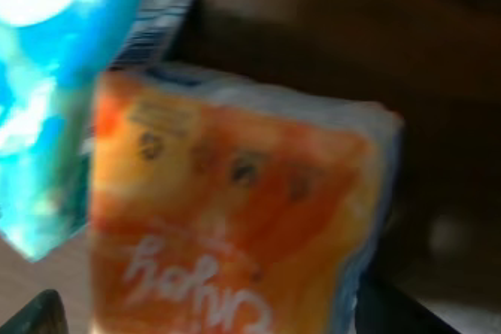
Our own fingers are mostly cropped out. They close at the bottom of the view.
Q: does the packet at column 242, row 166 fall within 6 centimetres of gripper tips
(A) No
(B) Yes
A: B
